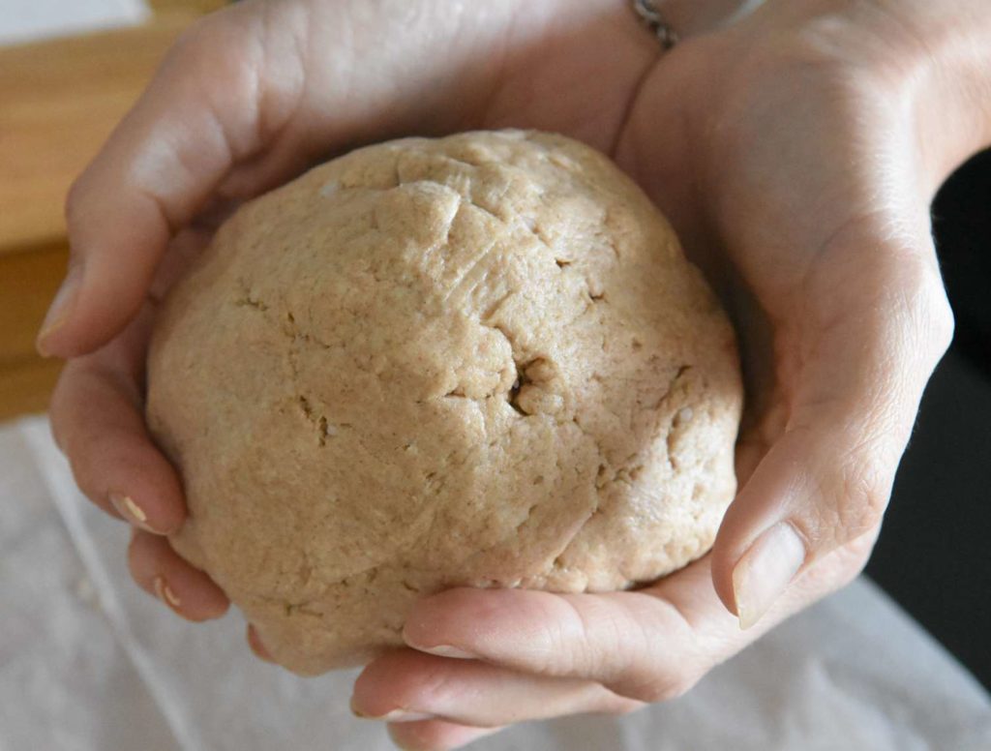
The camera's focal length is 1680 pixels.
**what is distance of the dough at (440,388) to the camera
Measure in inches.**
Around 13.2 in

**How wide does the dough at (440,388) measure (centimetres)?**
Around 12.0 cm

